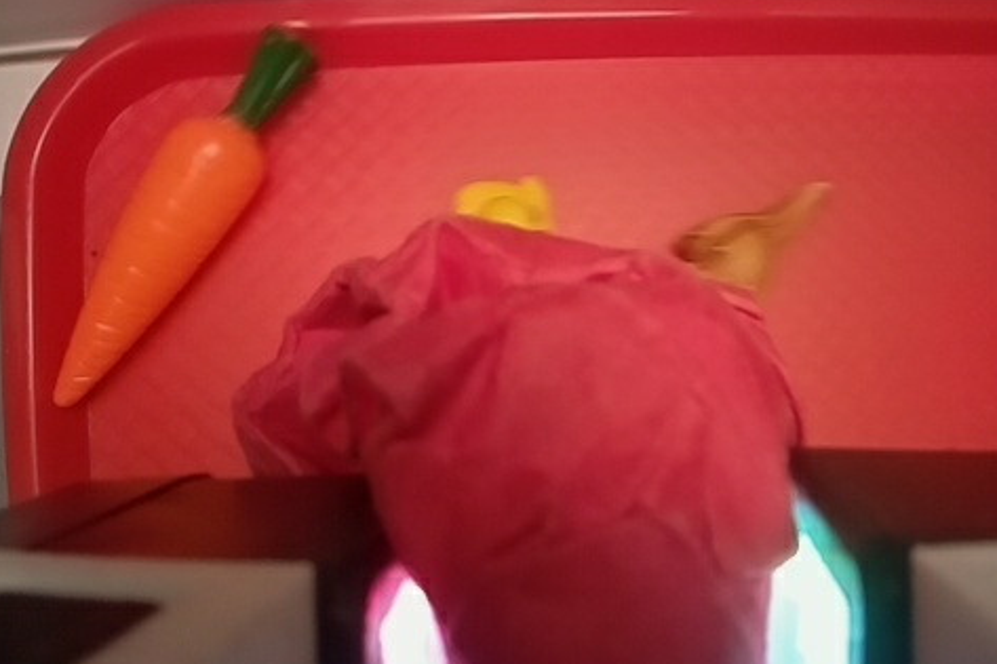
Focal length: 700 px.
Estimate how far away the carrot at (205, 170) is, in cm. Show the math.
Real size ~ 12.9 cm
Edge pixels: (53, 399), (294, 38)
Size in pixels = sqrt((294 - 53)**2 + (399 - 38)**2) = 434 px
Distance from the camera = focal length * real size / size in pixels = 700 * 12.9 / 434 = 20.8 cm
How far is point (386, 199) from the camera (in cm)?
22.6
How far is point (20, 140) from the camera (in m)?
0.197
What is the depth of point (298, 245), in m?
0.220
